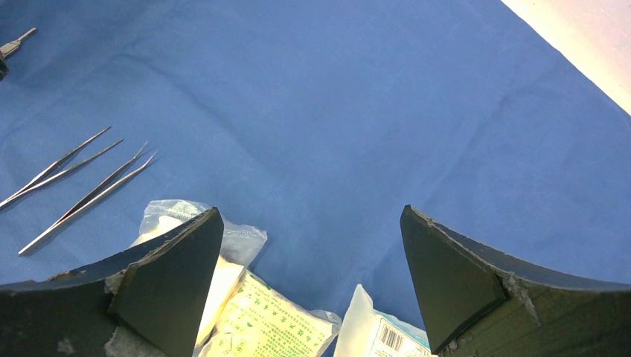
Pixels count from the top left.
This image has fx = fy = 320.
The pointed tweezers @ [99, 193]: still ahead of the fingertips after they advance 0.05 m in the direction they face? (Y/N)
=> Y
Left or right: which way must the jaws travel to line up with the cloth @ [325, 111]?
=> right
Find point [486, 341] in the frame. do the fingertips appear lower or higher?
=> higher
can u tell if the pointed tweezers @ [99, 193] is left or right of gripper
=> left
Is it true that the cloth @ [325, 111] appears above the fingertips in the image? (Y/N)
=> Y
